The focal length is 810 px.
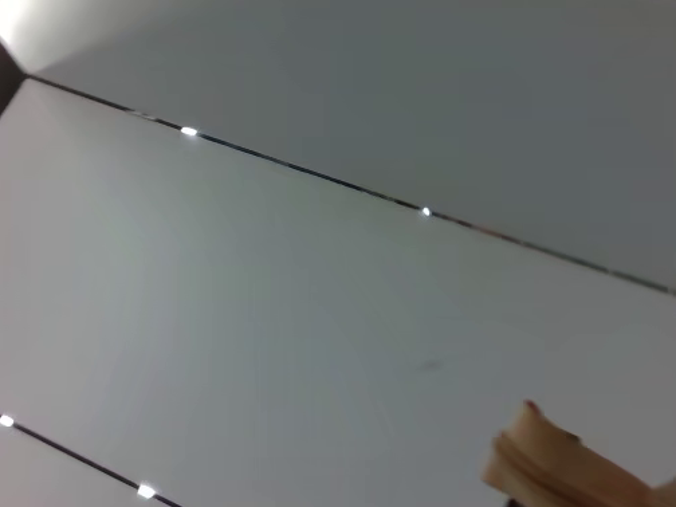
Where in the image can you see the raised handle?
(565,470)

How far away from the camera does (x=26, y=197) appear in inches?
41.09

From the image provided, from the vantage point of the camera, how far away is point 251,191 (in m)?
0.988

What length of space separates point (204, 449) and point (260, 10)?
0.455 m

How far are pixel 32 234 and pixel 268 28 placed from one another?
45.6 centimetres

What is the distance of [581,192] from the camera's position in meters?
0.759

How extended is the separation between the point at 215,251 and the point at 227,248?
15mm

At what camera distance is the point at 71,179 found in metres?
1.044

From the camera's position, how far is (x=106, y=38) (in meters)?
0.913

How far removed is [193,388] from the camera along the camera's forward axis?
2.945 feet

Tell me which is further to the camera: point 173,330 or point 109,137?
point 109,137

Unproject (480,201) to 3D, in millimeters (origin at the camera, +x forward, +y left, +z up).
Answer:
(859, -151, 55)

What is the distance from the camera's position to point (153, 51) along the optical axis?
0.889 m

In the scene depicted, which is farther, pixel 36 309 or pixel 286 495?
pixel 36 309

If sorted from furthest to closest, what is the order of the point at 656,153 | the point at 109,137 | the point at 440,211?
1. the point at 109,137
2. the point at 440,211
3. the point at 656,153

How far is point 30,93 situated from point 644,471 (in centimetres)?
89.4

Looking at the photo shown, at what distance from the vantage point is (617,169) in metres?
0.702

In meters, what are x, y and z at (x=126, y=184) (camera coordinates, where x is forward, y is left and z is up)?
(1.025, 0.266, 0.087)
